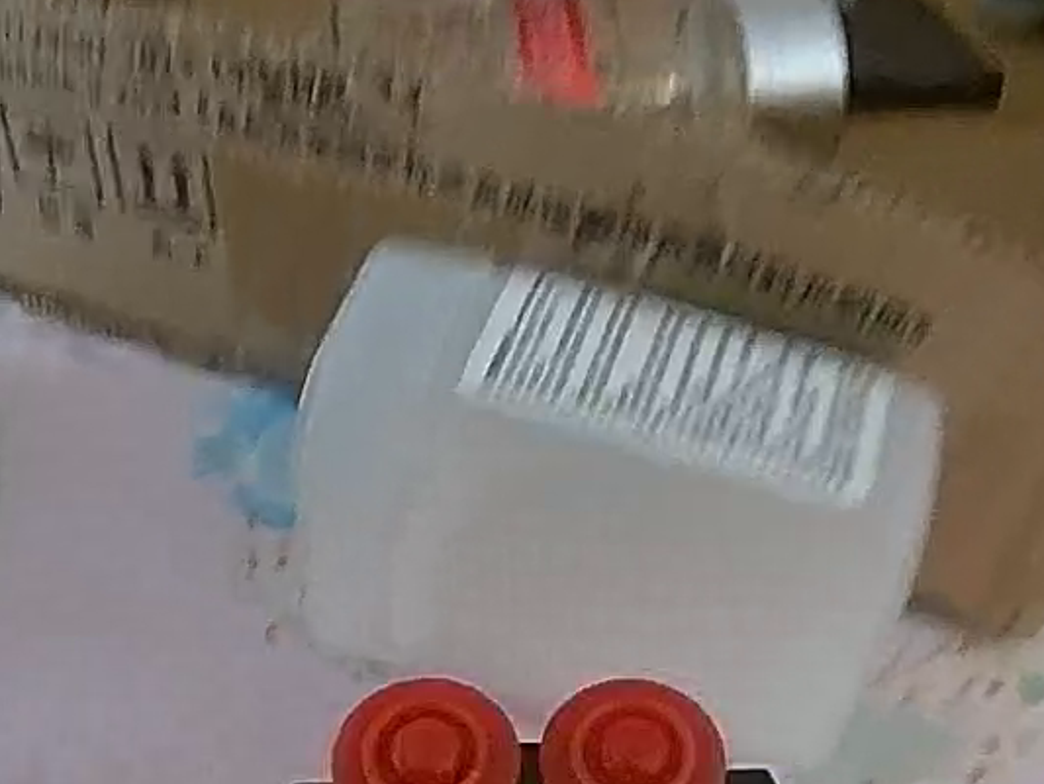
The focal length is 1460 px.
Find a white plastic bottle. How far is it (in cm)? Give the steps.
Position in the image: (559, 487)
Opposite edges: (298, 446), (912, 584)
Span in pixels = sqrt((912 - 298)**2 + (584 - 446)**2) = 629 px
Actual span ~ 8.4 cm
Distance = focal length * actual span / span in pixels = 1460 * 8.4 / 629 = 19.5 cm
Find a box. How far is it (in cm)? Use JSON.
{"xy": [189, 177], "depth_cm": 23.1}
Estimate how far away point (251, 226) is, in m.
0.235
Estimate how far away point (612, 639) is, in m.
0.205
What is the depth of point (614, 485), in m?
0.187
